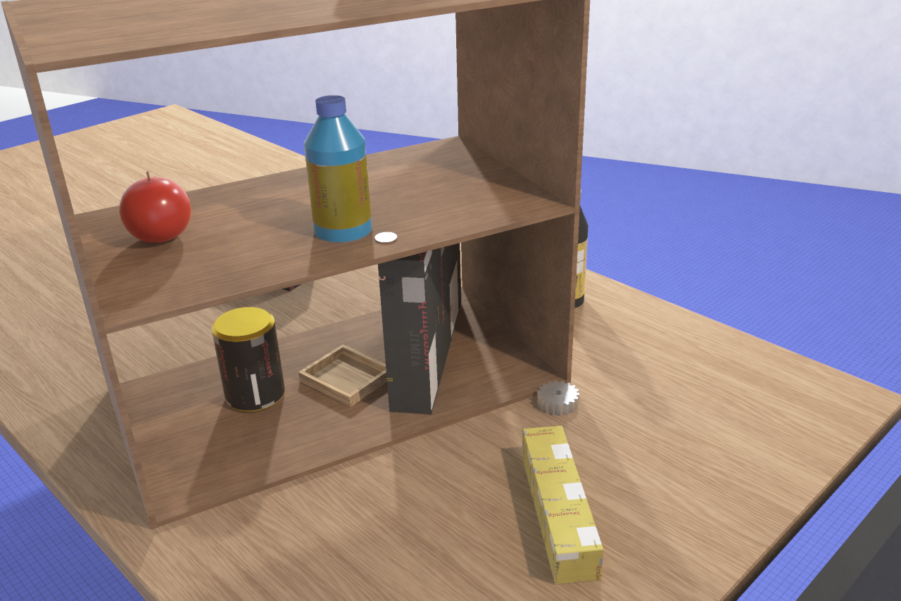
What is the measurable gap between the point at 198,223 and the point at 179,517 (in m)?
0.321

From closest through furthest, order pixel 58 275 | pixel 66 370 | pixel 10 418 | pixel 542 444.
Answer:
pixel 542 444
pixel 10 418
pixel 66 370
pixel 58 275

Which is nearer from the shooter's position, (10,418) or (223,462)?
(223,462)

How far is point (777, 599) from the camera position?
1893 millimetres

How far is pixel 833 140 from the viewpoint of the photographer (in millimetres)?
3705

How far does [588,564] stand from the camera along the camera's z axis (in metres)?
0.827

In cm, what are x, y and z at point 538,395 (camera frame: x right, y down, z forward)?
(10.8, 11.5, 107.0)

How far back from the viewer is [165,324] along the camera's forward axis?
127.0cm

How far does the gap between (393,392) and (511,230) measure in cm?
26.5

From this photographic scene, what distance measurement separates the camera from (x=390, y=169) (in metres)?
1.108

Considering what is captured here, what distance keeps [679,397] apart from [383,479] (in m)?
0.383

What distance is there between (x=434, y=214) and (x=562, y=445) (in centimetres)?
29.1

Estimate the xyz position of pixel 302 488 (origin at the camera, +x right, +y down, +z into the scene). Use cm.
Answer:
(-16.3, 20.6, 96.3)

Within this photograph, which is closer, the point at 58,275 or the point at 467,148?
the point at 467,148

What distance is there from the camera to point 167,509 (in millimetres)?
931

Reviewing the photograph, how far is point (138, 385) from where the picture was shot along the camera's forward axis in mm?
1129

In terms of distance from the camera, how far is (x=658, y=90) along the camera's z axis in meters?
3.893

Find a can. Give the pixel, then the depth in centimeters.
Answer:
(248, 359), 103.2 centimeters
